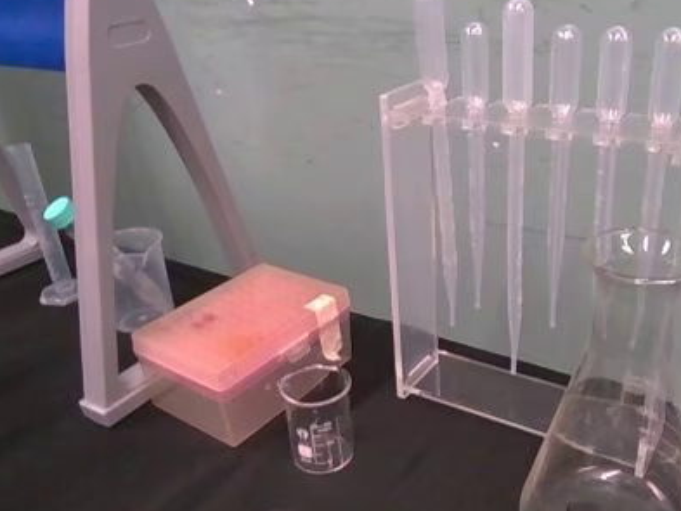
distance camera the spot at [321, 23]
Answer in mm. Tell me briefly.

769 mm.

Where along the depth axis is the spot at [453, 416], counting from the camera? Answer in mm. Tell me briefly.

Close to 404 mm.

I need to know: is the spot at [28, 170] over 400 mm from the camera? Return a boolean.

true

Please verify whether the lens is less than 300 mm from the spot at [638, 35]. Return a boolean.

false

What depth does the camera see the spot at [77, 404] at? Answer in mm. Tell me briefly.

Looks like 456 mm.

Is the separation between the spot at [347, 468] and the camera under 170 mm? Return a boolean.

false

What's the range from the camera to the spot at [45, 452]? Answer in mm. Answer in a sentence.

It's about 415 mm away.

